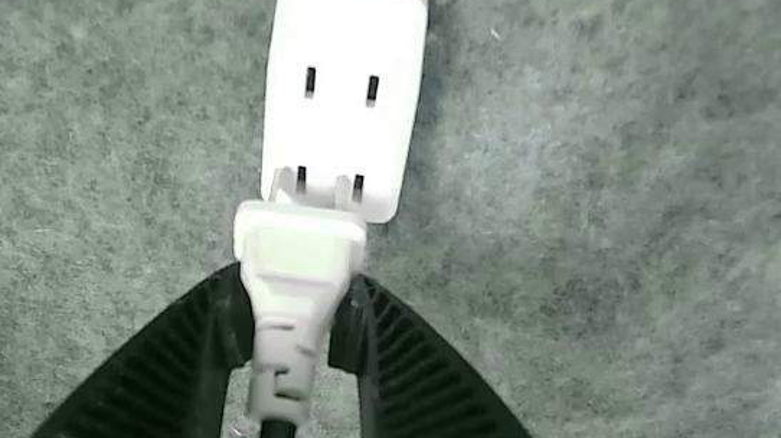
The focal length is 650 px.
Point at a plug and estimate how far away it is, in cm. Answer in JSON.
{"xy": [294, 264], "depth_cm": 12.1}
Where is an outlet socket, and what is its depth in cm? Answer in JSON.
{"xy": [345, 81], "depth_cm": 12.6}
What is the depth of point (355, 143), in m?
0.132
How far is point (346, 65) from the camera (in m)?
0.124
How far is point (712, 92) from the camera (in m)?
0.135
